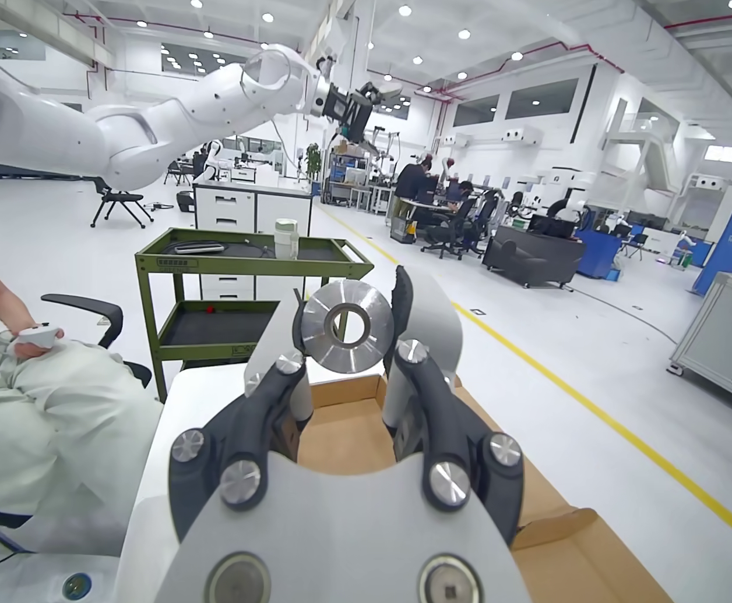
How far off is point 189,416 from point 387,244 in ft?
12.906

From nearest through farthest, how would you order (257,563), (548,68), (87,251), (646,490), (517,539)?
(257,563) → (517,539) → (646,490) → (87,251) → (548,68)

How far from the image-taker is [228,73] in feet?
1.425

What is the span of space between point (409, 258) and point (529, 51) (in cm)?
475.4

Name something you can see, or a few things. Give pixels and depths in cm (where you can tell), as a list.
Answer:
- bushing (344, 327)
- brown box (344, 427): 56.0 cm
- green cart (250, 252)

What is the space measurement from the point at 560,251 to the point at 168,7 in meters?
7.935

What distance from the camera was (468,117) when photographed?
6.476 meters

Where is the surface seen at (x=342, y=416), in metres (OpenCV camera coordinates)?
(-0.050, 0.239, 0.584)

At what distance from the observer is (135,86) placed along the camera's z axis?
5.468 metres

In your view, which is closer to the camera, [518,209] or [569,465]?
[569,465]

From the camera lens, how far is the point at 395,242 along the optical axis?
4468 millimetres

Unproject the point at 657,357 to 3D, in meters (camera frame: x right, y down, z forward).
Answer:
(2.479, 0.479, 2.251)

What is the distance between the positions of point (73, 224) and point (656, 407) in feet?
18.711

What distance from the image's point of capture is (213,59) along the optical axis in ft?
18.750

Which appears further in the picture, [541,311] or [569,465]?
[541,311]

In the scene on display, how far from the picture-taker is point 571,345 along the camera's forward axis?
87.69 inches

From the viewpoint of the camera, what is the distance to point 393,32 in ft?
15.386

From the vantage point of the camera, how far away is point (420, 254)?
13.344 feet
